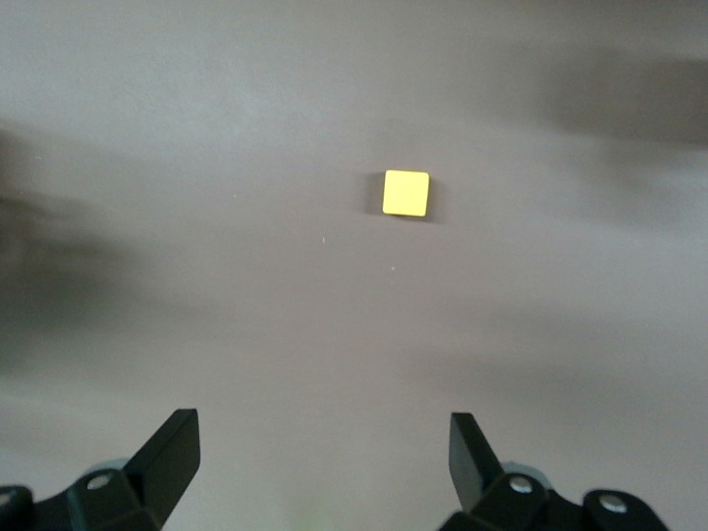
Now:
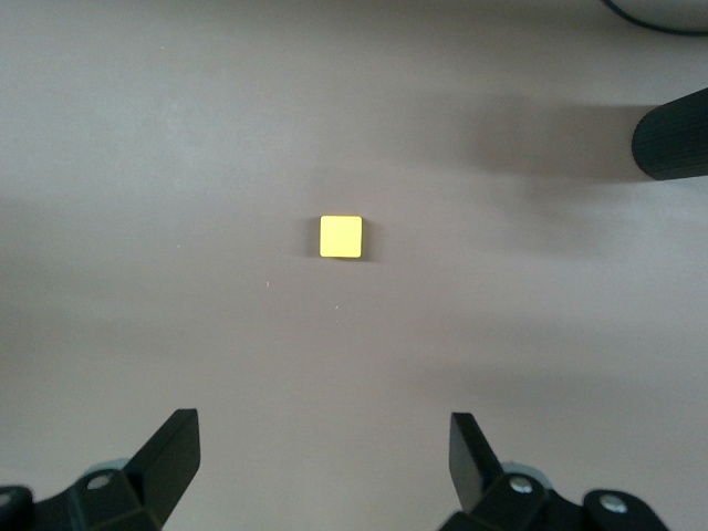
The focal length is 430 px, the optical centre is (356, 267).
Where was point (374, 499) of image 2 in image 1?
[417, 462]
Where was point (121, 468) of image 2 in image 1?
on the gripper
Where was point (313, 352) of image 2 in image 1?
[366, 312]
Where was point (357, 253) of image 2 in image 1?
[422, 212]
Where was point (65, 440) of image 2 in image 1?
[119, 382]
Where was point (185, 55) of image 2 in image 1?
out of view
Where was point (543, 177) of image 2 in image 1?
[628, 140]
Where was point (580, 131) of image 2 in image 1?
[676, 89]
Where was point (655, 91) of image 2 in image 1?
out of view
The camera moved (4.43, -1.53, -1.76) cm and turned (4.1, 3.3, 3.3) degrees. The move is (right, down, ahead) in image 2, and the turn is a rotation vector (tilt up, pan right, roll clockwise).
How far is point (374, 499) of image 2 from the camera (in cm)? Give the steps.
Match in image 1: (417, 462)
Lens distortion: small
Corrected for the turn = (417, 462) rotated by (-4.1, -3.3, -3.3) degrees = (406, 495)
Shift in x = 406 - 374 = 32 px
Pixels from centre = 406 - 356 = 50 px
Depth = (focal length · move right - pixels from centre · move ahead) / shift = (430 · 4.43 - 50 · (-1.76)) / 32 = (1904.9 - (-88)) / 32 = 1992.9 / 32 = 62.3 cm
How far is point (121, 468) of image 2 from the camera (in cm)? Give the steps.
Match in image 1: it moves with the camera, so can't triangulate
Depth ≈ 11.1 cm
